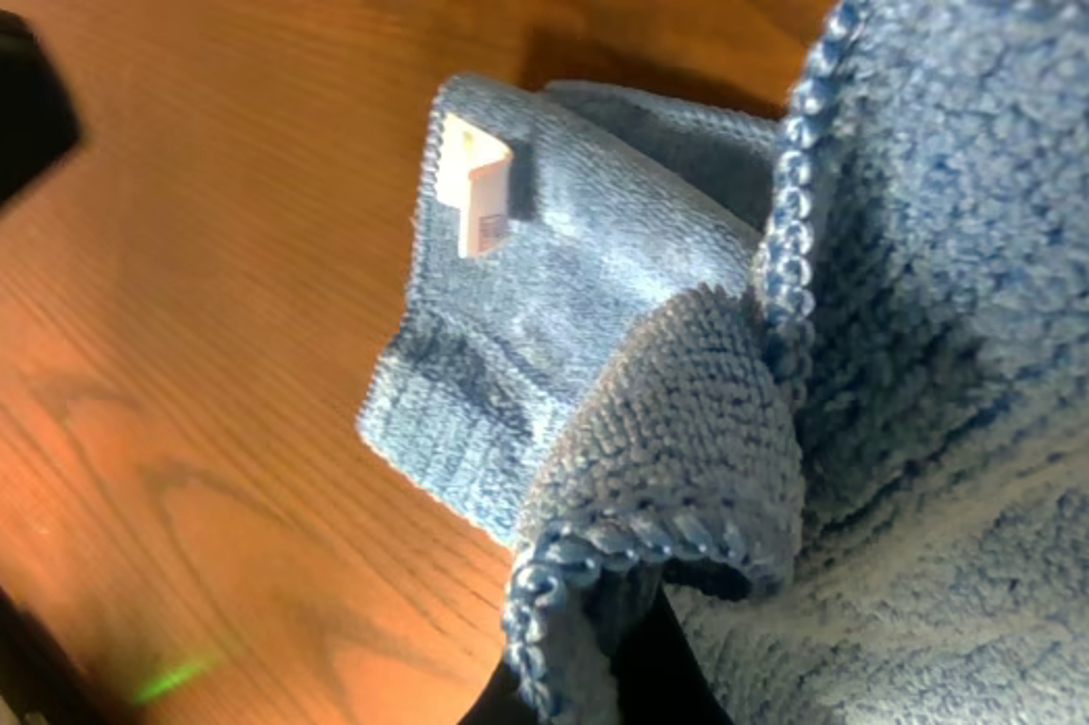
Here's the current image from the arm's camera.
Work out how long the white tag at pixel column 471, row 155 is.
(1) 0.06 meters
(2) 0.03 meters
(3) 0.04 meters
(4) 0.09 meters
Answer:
2
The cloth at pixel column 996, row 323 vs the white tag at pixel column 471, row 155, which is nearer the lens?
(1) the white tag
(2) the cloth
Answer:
2
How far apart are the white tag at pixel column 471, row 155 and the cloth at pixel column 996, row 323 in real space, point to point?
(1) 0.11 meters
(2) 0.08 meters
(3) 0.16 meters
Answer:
1
